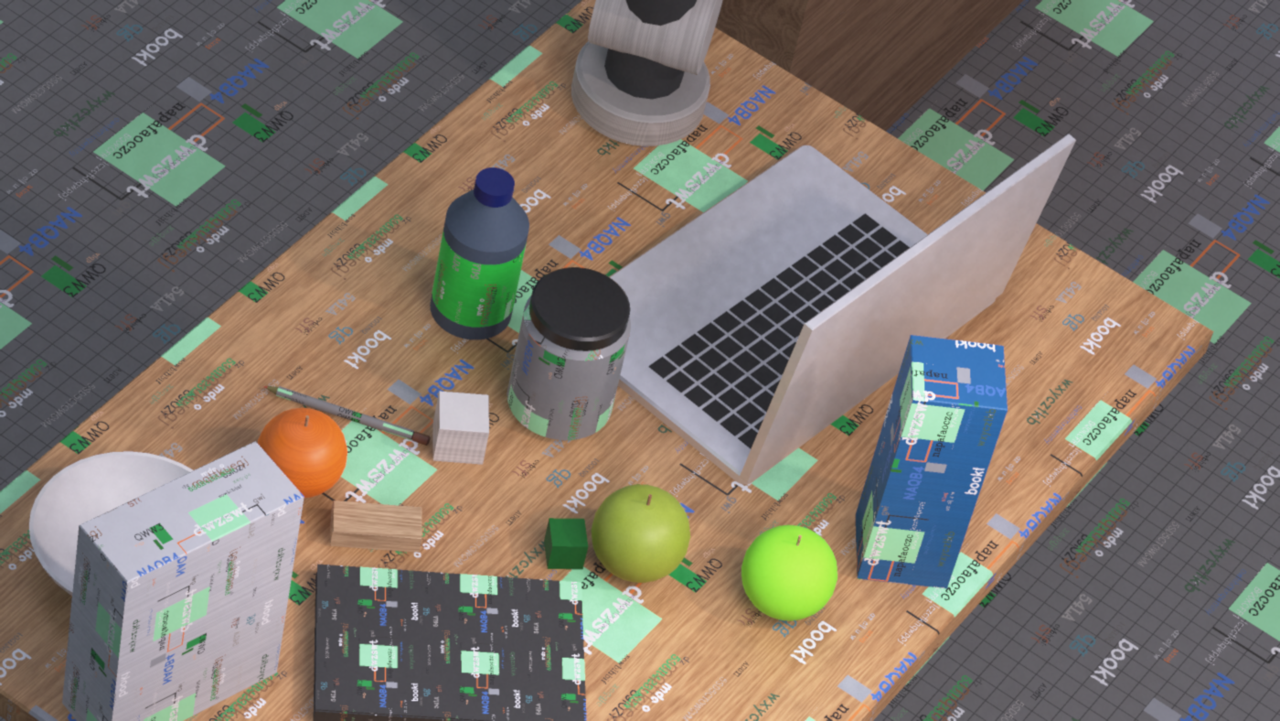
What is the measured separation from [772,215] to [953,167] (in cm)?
118.1

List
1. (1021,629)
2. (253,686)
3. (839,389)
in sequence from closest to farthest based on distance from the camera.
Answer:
(253,686), (839,389), (1021,629)

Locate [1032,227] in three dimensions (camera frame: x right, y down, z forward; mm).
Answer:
(311, -105, 3325)

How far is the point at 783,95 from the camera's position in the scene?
3.519 metres

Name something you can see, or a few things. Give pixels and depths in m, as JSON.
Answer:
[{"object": "bottle", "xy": [480, 259], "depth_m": 3.212}, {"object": "box", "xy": [930, 461], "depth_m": 3.077}]

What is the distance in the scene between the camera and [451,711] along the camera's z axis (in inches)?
118.79

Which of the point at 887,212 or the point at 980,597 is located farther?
the point at 887,212

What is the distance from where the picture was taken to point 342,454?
3121 millimetres

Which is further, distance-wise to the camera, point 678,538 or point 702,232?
point 702,232

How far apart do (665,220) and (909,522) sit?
1.313 ft

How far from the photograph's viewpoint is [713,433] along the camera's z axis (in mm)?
3238

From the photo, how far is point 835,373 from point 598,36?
38.4cm

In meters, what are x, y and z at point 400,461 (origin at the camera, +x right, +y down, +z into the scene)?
(-0.181, 0.077, 3.185)

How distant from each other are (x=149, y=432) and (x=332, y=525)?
0.165m

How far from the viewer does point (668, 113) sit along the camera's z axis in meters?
3.432

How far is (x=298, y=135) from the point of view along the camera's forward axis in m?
4.435

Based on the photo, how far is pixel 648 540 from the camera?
3.095 m

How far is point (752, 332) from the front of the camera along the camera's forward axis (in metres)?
3.314
